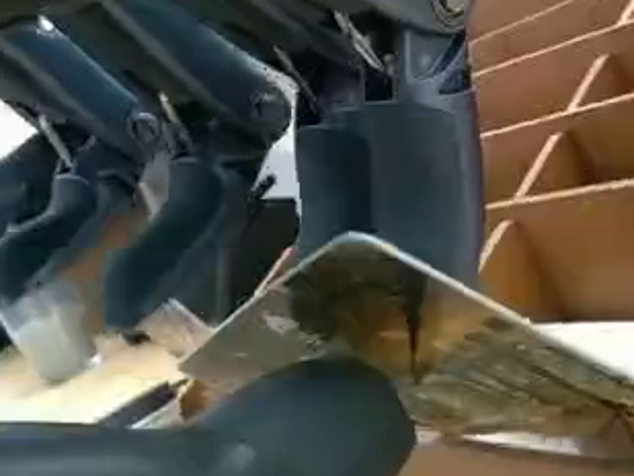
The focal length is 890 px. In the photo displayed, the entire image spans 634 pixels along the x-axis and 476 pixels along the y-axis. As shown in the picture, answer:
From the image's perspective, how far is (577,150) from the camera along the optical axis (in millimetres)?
207

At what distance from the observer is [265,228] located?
0.793 meters

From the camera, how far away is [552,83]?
23.5 cm

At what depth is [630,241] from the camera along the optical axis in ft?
0.577

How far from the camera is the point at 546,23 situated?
254 mm

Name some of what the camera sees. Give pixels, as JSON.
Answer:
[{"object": "card", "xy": [477, 355]}]
